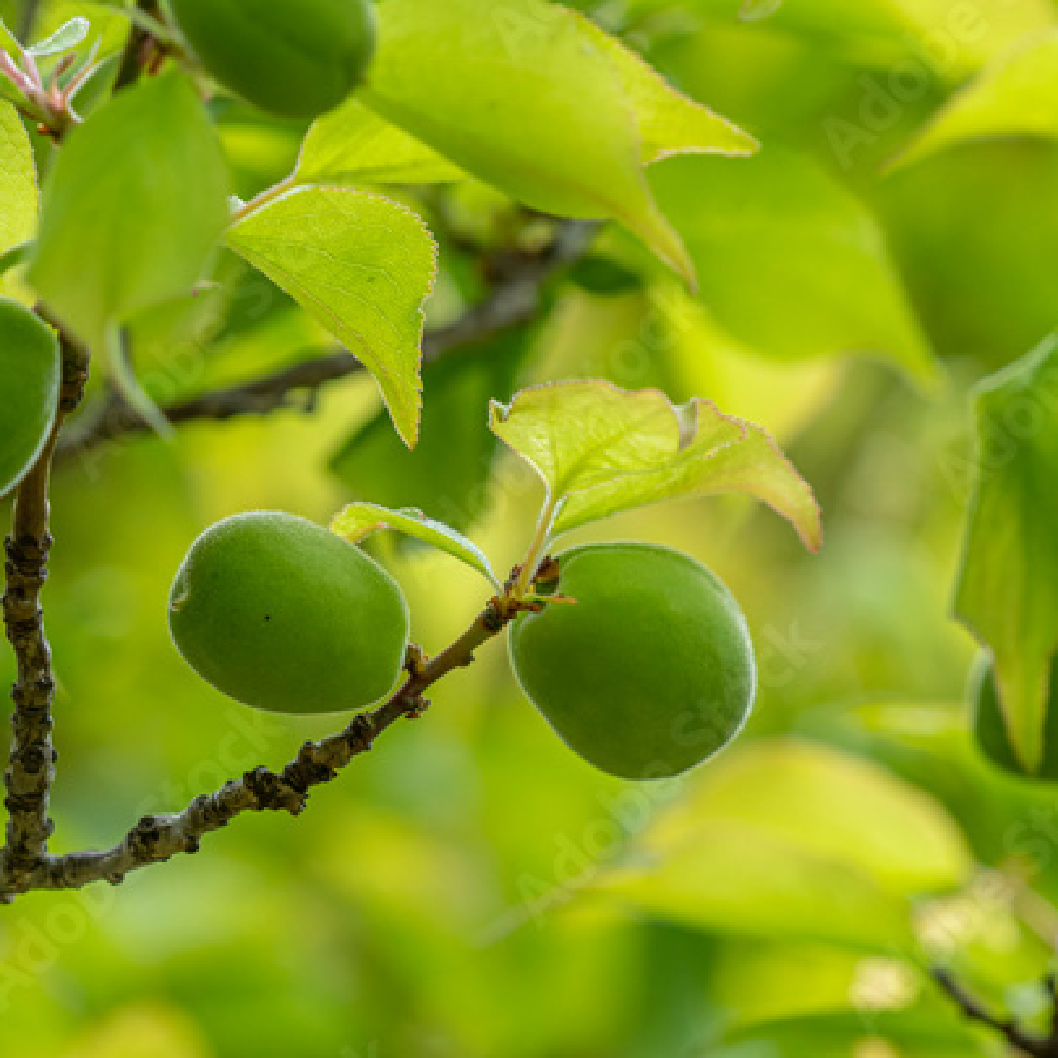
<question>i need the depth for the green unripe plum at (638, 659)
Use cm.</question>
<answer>about 39.0 centimeters</answer>
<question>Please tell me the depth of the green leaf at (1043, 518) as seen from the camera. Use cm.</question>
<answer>about 46.5 centimeters</answer>
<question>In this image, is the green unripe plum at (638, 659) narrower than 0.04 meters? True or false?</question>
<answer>true</answer>
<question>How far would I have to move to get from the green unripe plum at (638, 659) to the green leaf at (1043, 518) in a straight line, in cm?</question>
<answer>about 10.2 centimeters</answer>
